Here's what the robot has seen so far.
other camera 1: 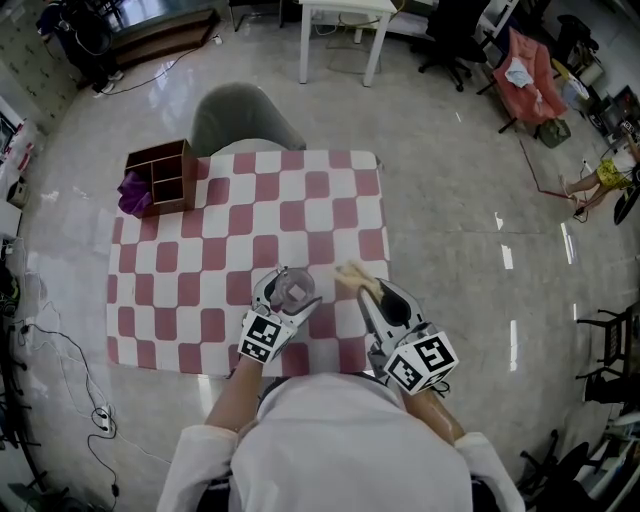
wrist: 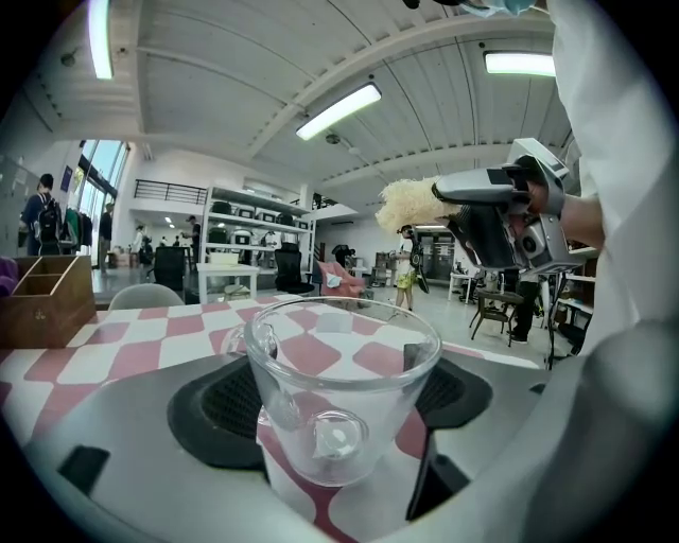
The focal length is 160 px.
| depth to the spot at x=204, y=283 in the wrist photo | 1.2 m |
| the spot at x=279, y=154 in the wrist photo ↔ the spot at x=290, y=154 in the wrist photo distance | 0.2 m |
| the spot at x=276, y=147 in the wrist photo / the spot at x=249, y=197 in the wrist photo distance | 1.1 m |
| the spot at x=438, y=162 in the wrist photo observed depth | 2.2 m |
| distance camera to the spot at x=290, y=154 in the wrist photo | 2.6 m |
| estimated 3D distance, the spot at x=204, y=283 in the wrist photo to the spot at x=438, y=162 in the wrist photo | 3.7 m |
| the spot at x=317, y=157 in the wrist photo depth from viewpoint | 2.8 m |
